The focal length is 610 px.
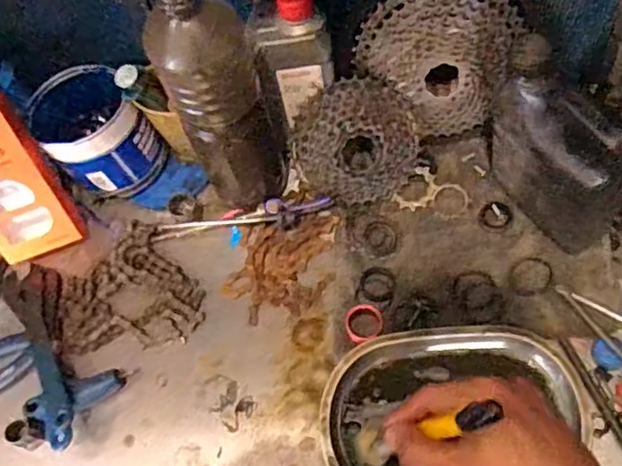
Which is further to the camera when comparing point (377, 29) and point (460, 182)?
point (460, 182)

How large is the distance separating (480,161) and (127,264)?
1.226 feet

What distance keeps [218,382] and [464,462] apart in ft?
0.896

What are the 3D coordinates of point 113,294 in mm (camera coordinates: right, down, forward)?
(-191, 61, 614)

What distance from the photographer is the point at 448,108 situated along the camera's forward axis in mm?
585

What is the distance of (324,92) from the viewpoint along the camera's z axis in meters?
0.581

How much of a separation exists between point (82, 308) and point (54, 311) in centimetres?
2.8

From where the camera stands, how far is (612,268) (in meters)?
0.561

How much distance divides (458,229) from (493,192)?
0.056 m

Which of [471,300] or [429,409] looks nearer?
[429,409]

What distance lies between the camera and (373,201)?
623 mm

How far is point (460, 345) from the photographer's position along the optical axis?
53.7 centimetres

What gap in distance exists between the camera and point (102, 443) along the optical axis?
21.74 inches

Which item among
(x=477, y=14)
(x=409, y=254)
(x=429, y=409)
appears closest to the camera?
(x=429, y=409)

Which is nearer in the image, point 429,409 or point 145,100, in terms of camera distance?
point 429,409

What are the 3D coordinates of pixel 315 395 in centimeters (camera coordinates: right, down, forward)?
(0.5, 14.7, 54.7)

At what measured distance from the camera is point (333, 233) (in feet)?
2.021

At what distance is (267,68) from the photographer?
21.60 inches

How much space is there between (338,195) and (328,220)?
28mm

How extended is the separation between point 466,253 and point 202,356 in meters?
0.272

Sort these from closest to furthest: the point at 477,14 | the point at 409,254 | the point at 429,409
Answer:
the point at 429,409 < the point at 477,14 < the point at 409,254

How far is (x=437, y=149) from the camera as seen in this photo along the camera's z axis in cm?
64.4

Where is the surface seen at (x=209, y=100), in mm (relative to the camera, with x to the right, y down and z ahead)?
(-78, -104, 489)
